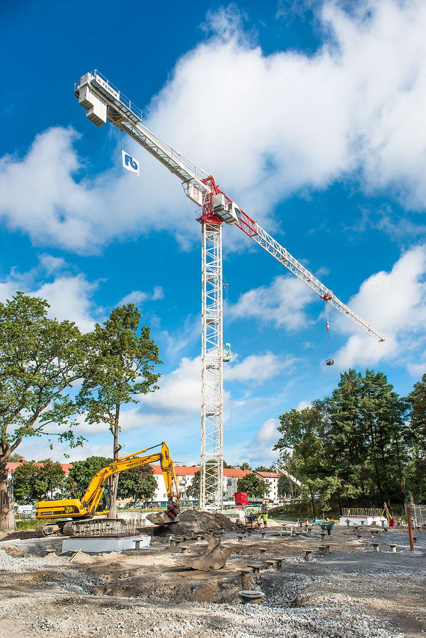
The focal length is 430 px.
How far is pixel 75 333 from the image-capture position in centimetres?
3347

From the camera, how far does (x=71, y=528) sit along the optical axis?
2262cm

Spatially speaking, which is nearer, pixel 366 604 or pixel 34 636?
pixel 34 636

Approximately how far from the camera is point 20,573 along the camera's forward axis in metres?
14.4

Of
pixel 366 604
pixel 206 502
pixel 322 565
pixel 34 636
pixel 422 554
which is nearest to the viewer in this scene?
pixel 34 636

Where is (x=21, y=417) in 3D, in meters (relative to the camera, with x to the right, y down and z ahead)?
(-13.83, 7.09, 30.86)

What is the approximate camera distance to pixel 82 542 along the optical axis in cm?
2005

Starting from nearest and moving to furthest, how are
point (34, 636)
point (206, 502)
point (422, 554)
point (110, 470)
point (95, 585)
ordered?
point (34, 636), point (95, 585), point (422, 554), point (110, 470), point (206, 502)

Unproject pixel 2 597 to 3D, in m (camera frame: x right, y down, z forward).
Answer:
(-5.45, 7.21, 11.11)

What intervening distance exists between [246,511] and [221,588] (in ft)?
128

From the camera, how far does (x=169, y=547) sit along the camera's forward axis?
21.4 metres

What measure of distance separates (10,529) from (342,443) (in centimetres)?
3288

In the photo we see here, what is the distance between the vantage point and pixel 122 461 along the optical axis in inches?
993

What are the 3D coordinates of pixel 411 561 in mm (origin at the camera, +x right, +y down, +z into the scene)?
(7556, 9237, 16328)

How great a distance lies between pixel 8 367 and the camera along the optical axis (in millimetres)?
30516

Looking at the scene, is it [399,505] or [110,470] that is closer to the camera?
[110,470]

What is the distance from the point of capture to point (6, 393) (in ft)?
98.2

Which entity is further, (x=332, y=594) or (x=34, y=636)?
(x=332, y=594)

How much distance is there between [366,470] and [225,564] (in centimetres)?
3429

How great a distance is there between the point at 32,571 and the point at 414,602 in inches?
483

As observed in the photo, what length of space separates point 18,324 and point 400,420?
38373 millimetres

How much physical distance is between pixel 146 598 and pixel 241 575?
2.66 metres

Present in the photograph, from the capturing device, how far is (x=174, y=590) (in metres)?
11.6
